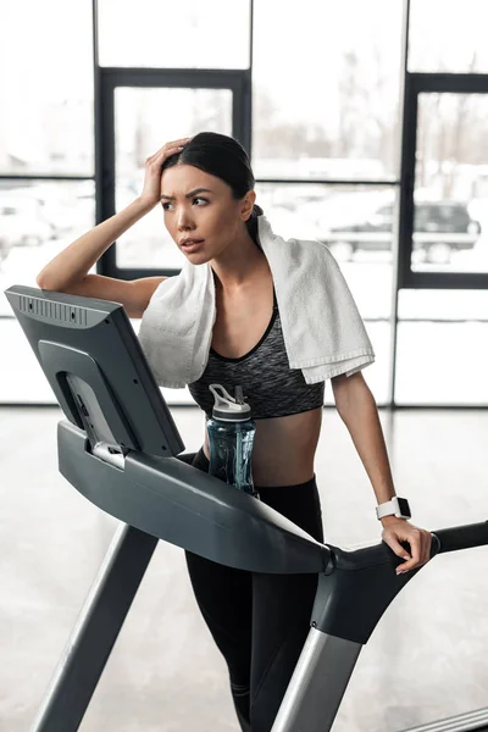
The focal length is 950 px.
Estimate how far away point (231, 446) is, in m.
1.431
